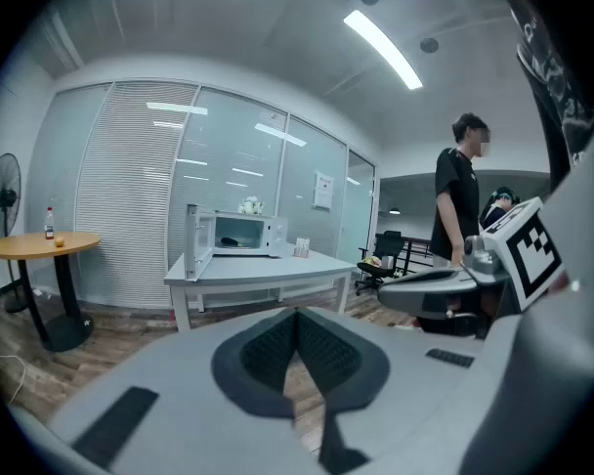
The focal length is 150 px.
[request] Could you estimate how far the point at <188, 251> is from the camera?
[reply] 15.1 inches
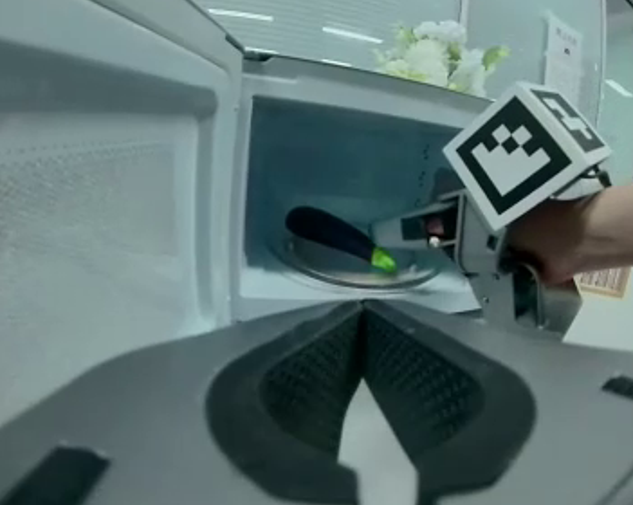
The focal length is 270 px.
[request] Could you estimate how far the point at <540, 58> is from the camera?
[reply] 29.6 inches
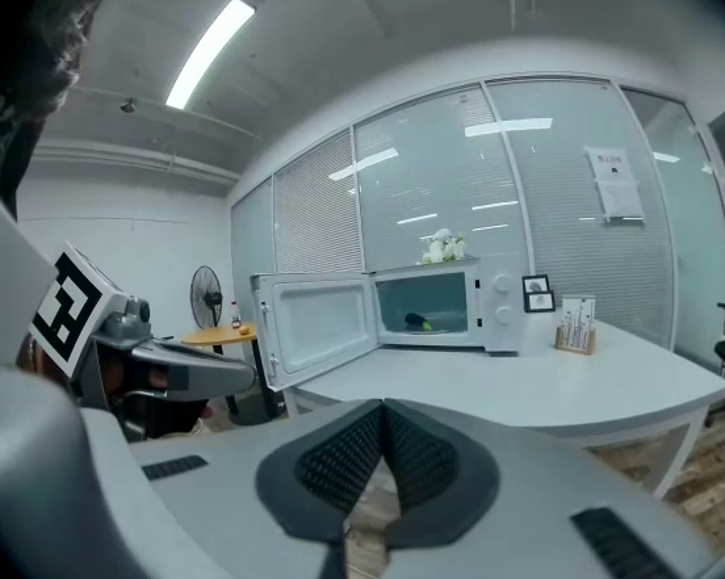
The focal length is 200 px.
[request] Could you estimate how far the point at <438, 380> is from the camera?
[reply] 14.2 inches
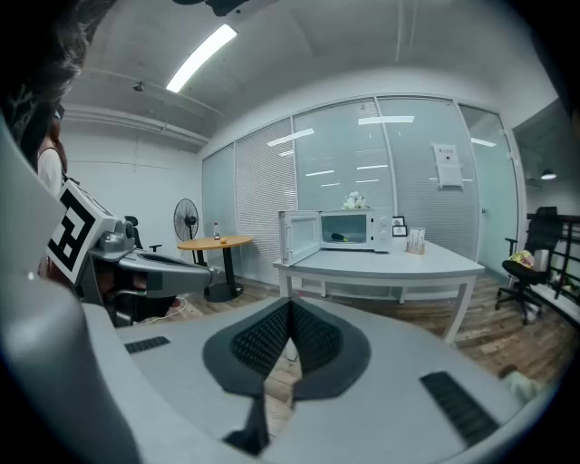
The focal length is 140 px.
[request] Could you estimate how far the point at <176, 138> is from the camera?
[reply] 81.2 inches
